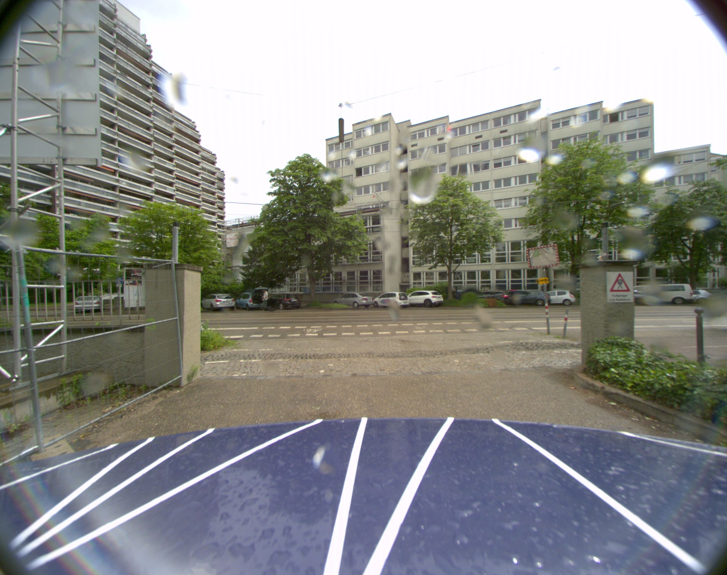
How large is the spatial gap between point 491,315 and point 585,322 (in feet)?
41.1

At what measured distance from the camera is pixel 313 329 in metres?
11.7

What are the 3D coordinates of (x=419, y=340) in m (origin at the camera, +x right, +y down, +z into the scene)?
(1.99, 1.83, 9.25)

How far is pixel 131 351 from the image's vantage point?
3946mm

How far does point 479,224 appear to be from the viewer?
77.0ft

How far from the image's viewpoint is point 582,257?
25.1 meters

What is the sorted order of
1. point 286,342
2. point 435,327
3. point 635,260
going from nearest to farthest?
1. point 286,342
2. point 435,327
3. point 635,260

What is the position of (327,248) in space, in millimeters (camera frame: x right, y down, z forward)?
(-3543, -3990, 24196)

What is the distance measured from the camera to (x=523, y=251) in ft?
109

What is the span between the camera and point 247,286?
91.3 ft

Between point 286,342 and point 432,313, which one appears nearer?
point 286,342

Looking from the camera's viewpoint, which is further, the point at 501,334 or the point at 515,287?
the point at 515,287

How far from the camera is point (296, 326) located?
41.0ft

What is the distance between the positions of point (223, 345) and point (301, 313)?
11.4 metres

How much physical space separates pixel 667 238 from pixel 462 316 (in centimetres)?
2741

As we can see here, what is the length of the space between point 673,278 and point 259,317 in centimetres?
4899

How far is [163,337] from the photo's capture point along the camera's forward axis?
3891 mm

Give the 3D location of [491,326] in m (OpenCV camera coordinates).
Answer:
(5.88, 1.69, 11.87)

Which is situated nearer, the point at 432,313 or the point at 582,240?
the point at 432,313

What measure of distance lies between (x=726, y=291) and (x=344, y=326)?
36.8 feet

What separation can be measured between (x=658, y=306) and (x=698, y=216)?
1044 cm

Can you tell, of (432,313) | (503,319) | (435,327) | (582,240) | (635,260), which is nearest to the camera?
(435,327)

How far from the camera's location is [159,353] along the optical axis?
3.89m
